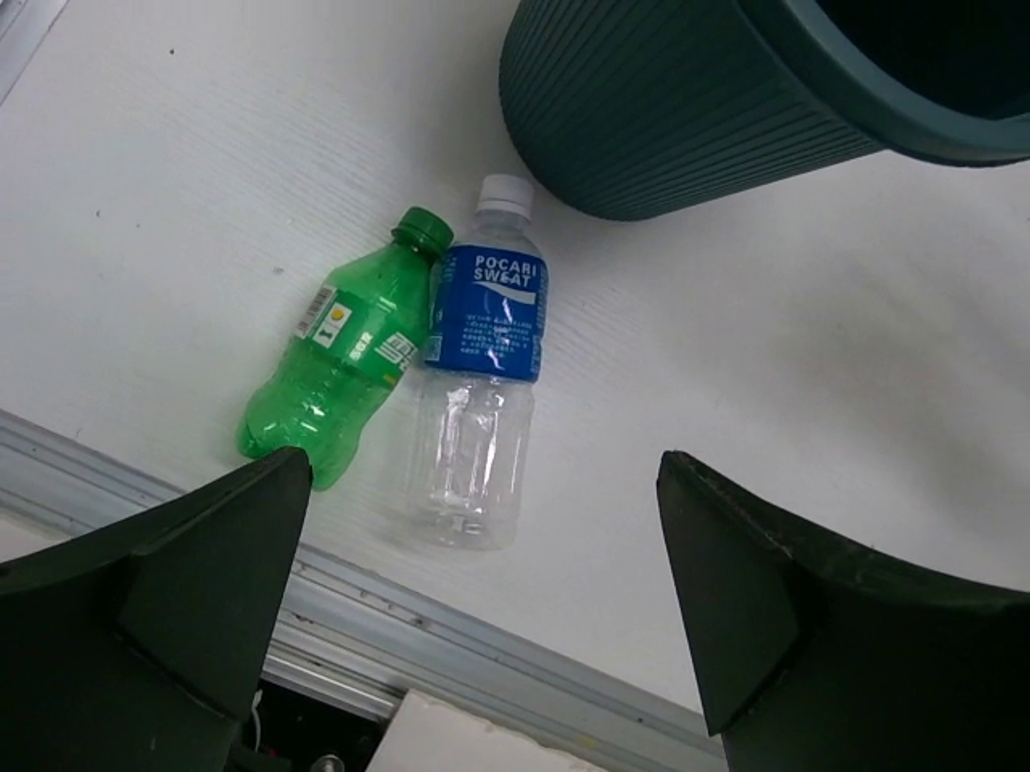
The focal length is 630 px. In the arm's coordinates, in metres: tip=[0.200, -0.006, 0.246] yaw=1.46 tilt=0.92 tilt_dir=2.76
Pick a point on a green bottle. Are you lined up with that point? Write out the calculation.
Green bottle: at (362, 328)
Going straight down, the gripper lands at: (370, 418)
Error right in the picture ~ -0.007 m
Error up in the picture ~ 0.045 m
Picture right, in the arm's axes = (cos(yaw), sin(yaw)) = (cos(1.46), sin(1.46)) = (0.111, 0.994)
Picture up, in the arm's axes = (-sin(yaw), cos(yaw)) = (-0.994, 0.111)
Move = error right * picture right + error up * picture up = -0.007 * (0.111, 0.994) + 0.045 * (-0.994, 0.111) = (-0.046, -0.002) m
New position = tip + move = (0.200, -0.006) + (-0.046, -0.002) = (0.154, -0.008) m
Length of the move = sqrt((-0.046)**2 + (-0.002)**2) = 0.046 m
Lined up (within 0.02 m)? 0.046 >= 0.02, so no
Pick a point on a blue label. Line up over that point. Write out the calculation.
Blue label: at (491, 293)
Going straight down, the gripper lands at: (370, 418)
Error right in the picture ~ 0.060 m
Error up in the picture ~ 0.066 m
Picture right, in the arm's axes = (cos(yaw), sin(yaw)) = (cos(1.46), sin(1.46)) = (0.111, 0.994)
Picture up, in the arm's axes = (-sin(yaw), cos(yaw)) = (-0.994, 0.111)
Move = error right * picture right + error up * picture up = 0.060 * (0.111, 0.994) + 0.066 * (-0.994, 0.111) = (-0.059, 0.067) m
New position = tip + move = (0.200, -0.006) + (-0.059, 0.067) = (0.141, 0.061) m
Length of the move = sqrt((-0.059)**2 + 0.067**2) = 0.089 m
Already lined up (within 0.02 m)? 0.089 >= 0.02, so no
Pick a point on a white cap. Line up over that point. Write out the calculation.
White cap: at (506, 192)
Going straight down, the gripper lands at: (370, 418)
Error right in the picture ~ 0.073 m
Error up in the picture ~ 0.127 m
Picture right, in the arm's axes = (cos(yaw), sin(yaw)) = (cos(1.46), sin(1.46)) = (0.111, 0.994)
Picture up, in the arm's axes = (-sin(yaw), cos(yaw)) = (-0.994, 0.111)
Move = error right * picture right + error up * picture up = 0.073 * (0.111, 0.994) + 0.127 * (-0.994, 0.111) = (-0.118, 0.087) m
New position = tip + move = (0.200, -0.006) + (-0.118, 0.087) = (0.082, 0.081) m
Length of the move = sqrt((-0.118)**2 + 0.087**2) = 0.147 m
Already lined up (within 0.02 m)? 0.147 >= 0.02, so no
